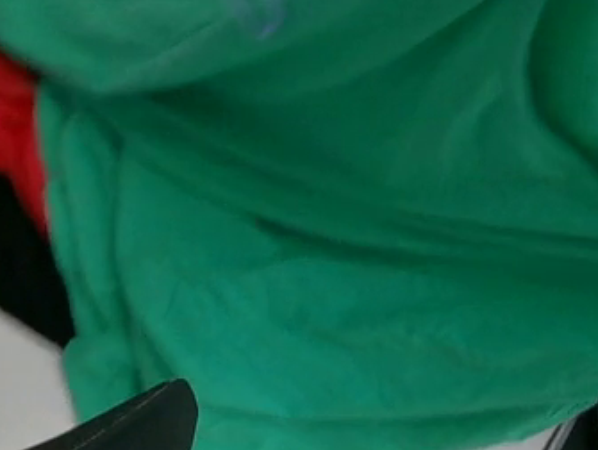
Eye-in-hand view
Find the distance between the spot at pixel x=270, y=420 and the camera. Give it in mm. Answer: In this image, the depth of the spot at pixel x=270, y=420 is roughly 512 mm.
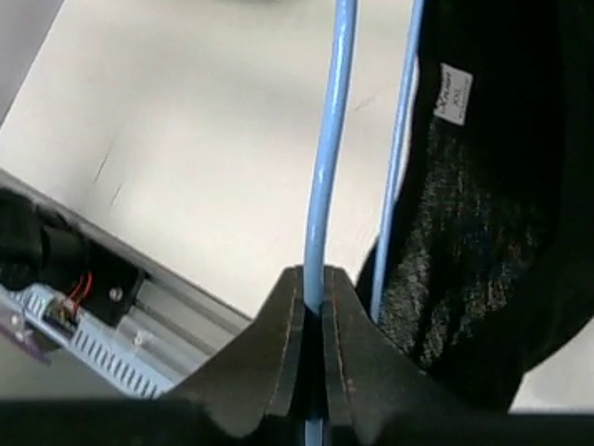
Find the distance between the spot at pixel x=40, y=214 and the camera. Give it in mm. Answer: In this image, the depth of the spot at pixel x=40, y=214 is roughly 693 mm.
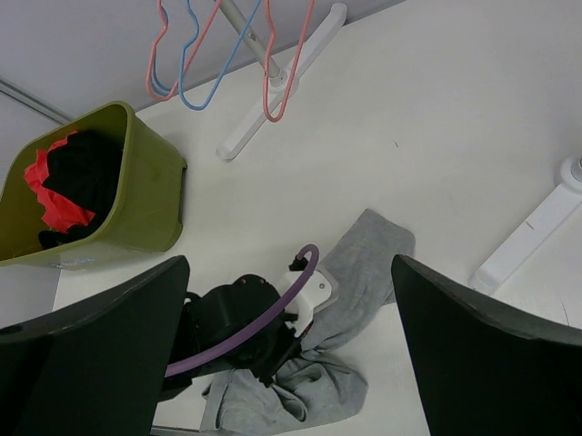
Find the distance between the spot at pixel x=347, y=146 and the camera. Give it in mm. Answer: In this image, the depth of the spot at pixel x=347, y=146 is roughly 593 mm.
